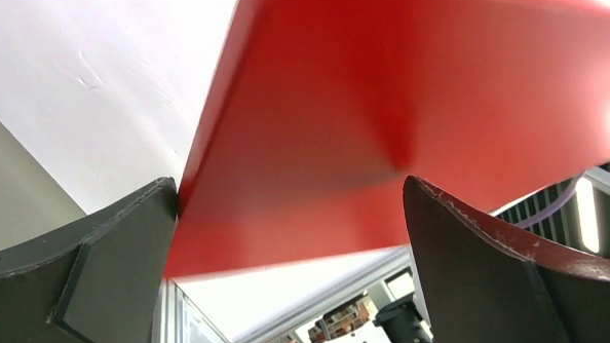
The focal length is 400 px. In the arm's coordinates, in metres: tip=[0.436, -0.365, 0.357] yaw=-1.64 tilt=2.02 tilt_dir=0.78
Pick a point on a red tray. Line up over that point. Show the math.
Red tray: pixel (389, 54)
Going straight down, the gripper lands at: (289, 184)
Error right in the picture: about -0.016 m (measured parallel to the ground, though from here the point appears right of the landing spot)
Error up in the picture: about -0.038 m (measured parallel to the ground, though from here the point appears above the landing spot)
Picture right, in the arm's axes = (cos(yaw), sin(yaw)) = (cos(-1.64), sin(-1.64)) = (-0.069, -0.998)
Picture up, in the arm's axes = (-sin(yaw), cos(yaw)) = (0.998, -0.069)
Move = error right * picture right + error up * picture up = -0.016 * (-0.069, -0.998) + (-0.038) * (0.998, -0.069) = (-0.037, 0.019) m
Goal = tip + move = (0.436, -0.365) + (-0.037, 0.019) = (0.399, -0.346) m
Distance to move = sqrt((-0.037)^2 + 0.019^2) = 0.042 m
Lined up before the move (within 0.02 m)? 0.042 >= 0.02, so no
